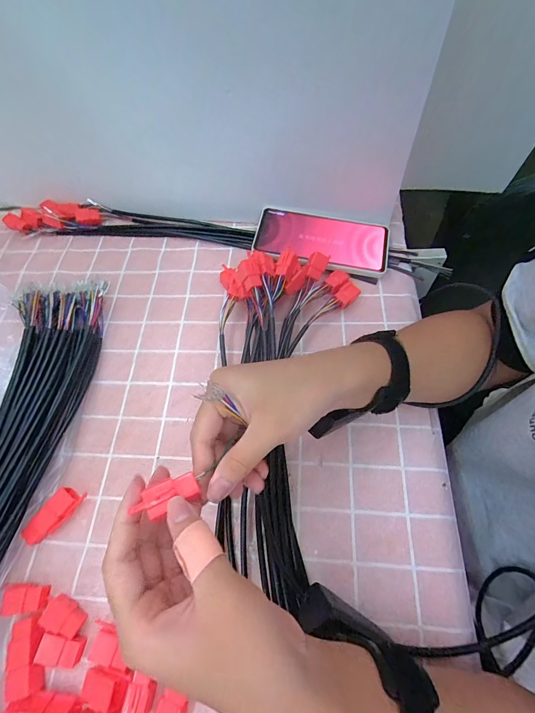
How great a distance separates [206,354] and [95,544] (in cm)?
20.8

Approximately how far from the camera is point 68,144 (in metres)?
0.452

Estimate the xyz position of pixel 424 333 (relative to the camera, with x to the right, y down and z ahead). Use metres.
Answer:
(0.146, -0.021, 0.307)

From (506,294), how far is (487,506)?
8.99 inches

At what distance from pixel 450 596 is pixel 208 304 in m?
0.368

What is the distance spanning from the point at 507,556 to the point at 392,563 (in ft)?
0.495

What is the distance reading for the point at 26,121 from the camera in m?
0.427

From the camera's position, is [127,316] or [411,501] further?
[127,316]

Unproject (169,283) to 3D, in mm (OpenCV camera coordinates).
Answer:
(-125, -94, 424)

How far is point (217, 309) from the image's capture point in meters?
0.402

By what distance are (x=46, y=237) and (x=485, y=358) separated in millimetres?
574

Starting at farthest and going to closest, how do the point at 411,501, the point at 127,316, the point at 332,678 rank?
the point at 127,316, the point at 411,501, the point at 332,678

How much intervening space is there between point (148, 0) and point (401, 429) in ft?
1.444

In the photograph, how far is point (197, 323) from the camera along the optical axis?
397 millimetres

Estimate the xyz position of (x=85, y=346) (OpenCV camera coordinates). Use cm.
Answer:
(-20.8, -1.1, 37.8)

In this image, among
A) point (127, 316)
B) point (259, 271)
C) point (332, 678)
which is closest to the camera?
point (332, 678)

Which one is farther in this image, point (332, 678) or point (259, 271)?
point (259, 271)

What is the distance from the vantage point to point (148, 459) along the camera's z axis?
1.080 ft

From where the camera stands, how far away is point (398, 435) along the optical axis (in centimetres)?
32.2

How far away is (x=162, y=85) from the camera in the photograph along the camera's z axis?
0.355m

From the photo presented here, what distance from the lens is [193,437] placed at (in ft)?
0.682

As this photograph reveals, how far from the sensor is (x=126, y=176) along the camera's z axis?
487 mm

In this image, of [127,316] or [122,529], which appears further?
[127,316]
